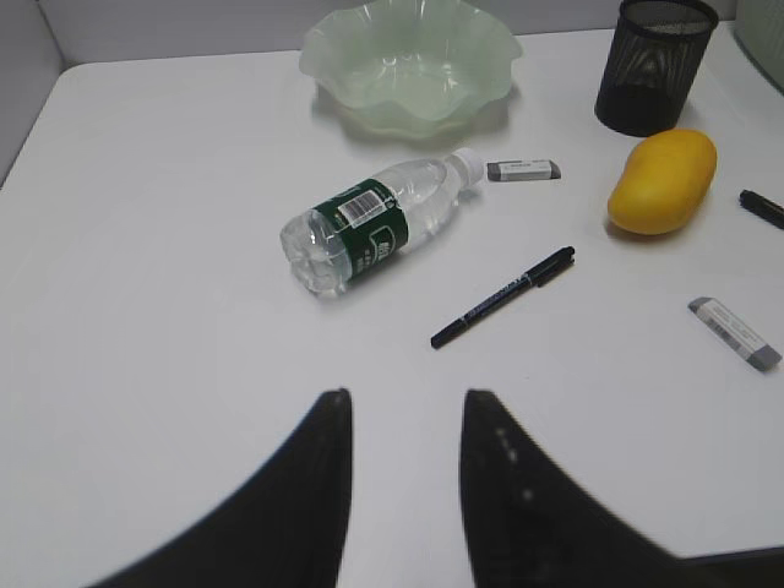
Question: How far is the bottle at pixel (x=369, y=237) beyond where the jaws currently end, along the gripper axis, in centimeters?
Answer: 30.2 centimeters

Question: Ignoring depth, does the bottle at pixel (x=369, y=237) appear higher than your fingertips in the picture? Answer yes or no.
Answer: yes

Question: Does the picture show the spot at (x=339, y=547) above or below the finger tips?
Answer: below

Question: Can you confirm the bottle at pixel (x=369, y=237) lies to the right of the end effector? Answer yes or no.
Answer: no

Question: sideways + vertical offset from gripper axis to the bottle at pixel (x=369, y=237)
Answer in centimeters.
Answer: 2.1 centimeters left, 5.3 centimeters down

